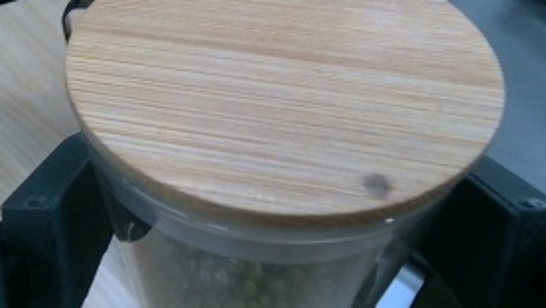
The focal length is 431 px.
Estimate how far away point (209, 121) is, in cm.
6.0
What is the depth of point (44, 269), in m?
0.070
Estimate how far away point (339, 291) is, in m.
0.064
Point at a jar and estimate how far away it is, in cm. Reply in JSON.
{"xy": [268, 184], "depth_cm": 5.3}
